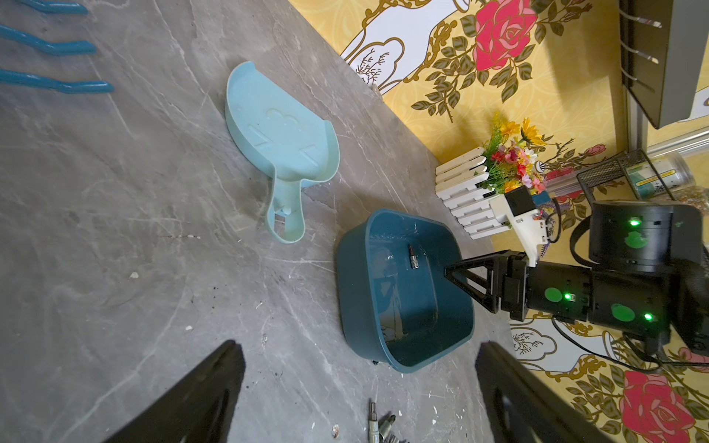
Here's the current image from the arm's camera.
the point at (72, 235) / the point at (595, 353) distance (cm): 96.7
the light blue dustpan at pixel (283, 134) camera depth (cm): 30.2
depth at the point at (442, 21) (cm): 44.3
